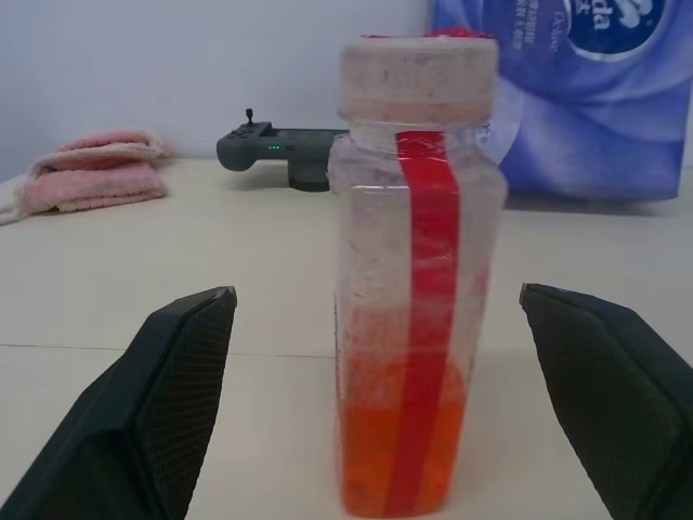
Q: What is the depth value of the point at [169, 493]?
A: about 6.4 centimeters
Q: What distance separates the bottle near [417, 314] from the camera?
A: about 11.2 centimeters
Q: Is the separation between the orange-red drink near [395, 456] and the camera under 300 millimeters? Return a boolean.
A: true
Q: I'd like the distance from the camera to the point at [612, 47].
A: about 37.3 centimeters
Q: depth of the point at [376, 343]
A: about 11.7 centimeters
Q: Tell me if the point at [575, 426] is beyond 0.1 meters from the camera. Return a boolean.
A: false
